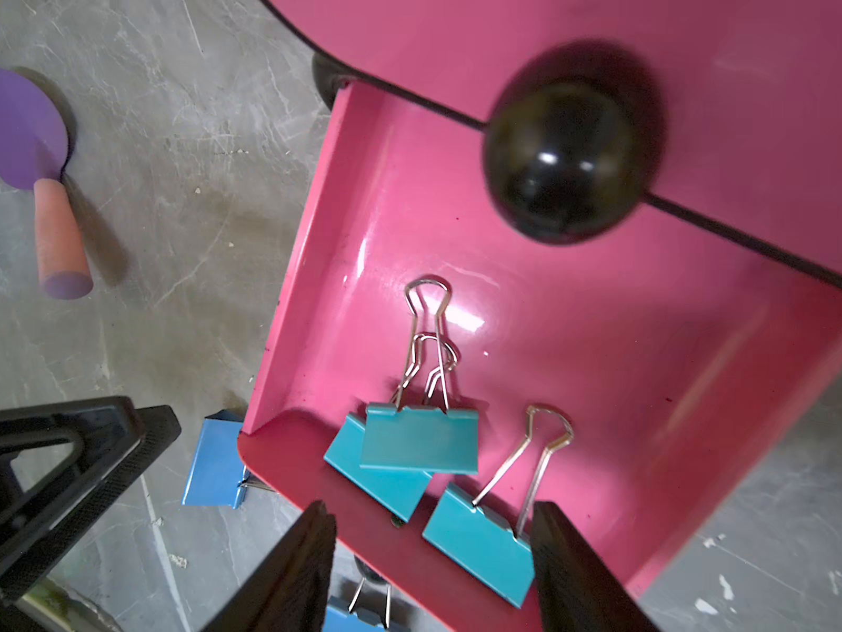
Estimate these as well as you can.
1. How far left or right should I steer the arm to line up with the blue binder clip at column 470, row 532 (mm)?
right by 20
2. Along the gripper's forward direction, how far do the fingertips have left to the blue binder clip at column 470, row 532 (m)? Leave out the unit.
0.045
